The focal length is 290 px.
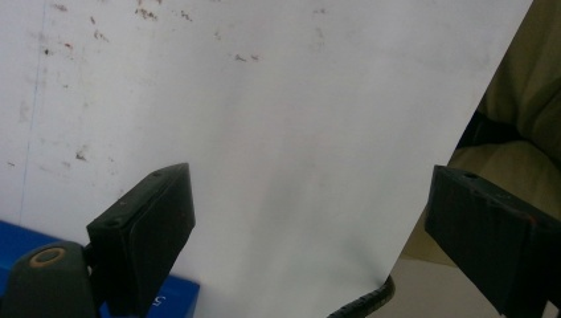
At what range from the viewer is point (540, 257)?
60 mm

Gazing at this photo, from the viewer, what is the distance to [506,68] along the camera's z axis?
295mm

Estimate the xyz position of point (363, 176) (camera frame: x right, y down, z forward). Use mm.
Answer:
(60, 13, 210)

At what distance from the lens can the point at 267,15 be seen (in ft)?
0.613

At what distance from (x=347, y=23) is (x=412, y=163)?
107 mm

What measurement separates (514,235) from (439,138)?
0.153 m

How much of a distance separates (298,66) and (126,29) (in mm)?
119

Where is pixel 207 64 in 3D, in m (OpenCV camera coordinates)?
(-0.050, -0.065, 0.196)

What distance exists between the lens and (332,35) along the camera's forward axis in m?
0.188

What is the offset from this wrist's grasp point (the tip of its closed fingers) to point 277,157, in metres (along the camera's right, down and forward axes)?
(-0.012, -0.009, 0.096)

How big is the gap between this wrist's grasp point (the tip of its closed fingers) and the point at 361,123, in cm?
10.4

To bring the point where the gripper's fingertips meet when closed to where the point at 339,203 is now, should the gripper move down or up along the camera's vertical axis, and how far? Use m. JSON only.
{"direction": "down", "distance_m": 0.025}

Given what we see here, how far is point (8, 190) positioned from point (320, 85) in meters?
0.259

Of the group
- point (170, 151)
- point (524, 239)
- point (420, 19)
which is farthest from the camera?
point (170, 151)

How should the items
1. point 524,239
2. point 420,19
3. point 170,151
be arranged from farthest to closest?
1. point 170,151
2. point 420,19
3. point 524,239

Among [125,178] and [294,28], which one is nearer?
[294,28]

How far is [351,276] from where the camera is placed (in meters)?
0.231

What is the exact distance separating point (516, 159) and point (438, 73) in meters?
0.203

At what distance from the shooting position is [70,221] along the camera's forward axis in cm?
23.3

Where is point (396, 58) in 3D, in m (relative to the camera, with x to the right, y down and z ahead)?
(0.076, -0.066, 0.189)

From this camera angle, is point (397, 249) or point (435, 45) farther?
point (397, 249)

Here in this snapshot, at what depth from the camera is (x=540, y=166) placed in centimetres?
30.5

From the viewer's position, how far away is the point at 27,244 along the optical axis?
223 millimetres

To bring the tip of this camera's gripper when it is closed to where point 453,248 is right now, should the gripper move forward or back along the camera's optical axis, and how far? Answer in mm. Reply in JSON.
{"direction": "back", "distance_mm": 30}

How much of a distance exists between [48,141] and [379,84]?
0.810ft

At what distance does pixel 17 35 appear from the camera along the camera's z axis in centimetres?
19.8

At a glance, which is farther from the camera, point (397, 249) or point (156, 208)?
point (397, 249)
